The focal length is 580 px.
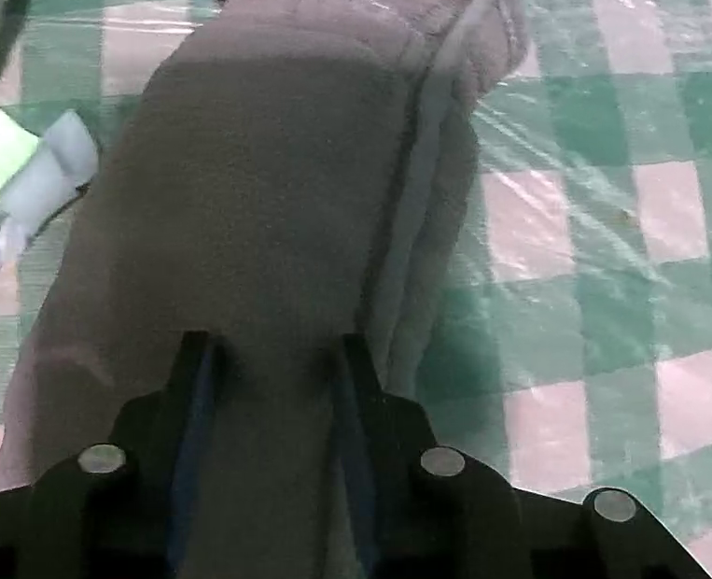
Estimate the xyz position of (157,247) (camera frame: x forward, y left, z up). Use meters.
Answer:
(0.121, 0.044, 0.009)

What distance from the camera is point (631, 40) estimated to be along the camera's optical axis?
0.611ft

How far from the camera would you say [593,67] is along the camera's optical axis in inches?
7.29

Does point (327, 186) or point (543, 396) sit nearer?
point (327, 186)

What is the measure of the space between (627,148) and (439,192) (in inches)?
3.40

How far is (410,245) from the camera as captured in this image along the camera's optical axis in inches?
5.58

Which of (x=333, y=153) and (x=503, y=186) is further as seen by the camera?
(x=503, y=186)

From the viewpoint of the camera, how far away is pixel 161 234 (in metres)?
0.121

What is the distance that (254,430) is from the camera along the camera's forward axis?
12.1 cm

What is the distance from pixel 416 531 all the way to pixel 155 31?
16.7 centimetres

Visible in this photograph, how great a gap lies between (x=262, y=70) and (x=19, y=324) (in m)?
0.106

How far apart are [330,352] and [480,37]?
96 millimetres

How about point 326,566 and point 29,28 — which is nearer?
point 326,566

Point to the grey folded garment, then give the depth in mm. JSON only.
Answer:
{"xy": [300, 166], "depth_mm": 127}

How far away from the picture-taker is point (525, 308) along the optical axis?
178 millimetres

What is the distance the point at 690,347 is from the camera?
0.183m

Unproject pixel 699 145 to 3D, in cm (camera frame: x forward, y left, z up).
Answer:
(18.6, -13.3, 4.9)

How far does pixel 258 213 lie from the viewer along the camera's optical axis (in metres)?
0.124
